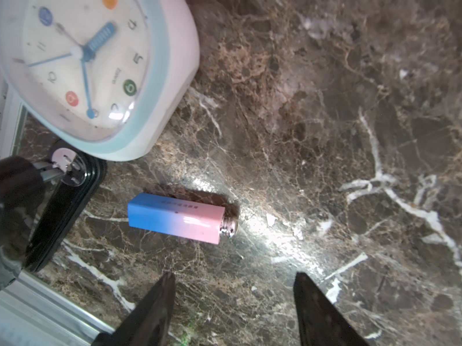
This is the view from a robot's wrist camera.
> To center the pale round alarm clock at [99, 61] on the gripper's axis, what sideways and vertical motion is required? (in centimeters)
The gripper should go 6.8 cm to the left and 9.1 cm up.
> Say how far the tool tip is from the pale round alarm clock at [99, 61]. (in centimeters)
That's about 12.3 cm.
